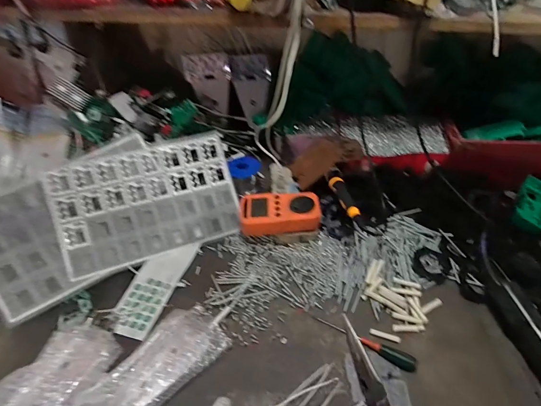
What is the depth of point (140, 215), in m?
0.499
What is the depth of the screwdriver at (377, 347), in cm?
43.0
